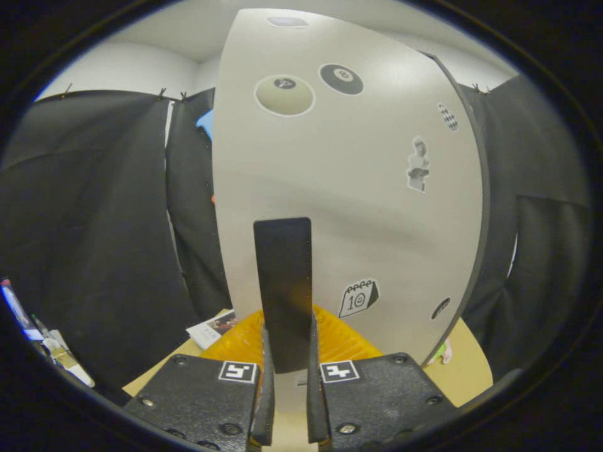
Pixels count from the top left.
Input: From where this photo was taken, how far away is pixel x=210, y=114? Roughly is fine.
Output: Pixel x=210, y=114 sits about 83 centimeters away.
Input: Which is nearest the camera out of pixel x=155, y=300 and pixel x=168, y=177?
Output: The closer one is pixel x=155, y=300.
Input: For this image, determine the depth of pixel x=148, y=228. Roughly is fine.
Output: That's 75 centimeters.
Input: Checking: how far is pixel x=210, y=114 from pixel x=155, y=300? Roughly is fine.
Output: Best guess: 113 centimeters.
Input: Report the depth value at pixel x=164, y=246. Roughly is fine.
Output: Approximately 81 centimeters.
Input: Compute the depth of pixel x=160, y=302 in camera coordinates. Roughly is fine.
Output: Its depth is about 75 centimeters.
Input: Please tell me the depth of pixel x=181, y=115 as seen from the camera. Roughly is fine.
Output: Maybe 83 centimeters.
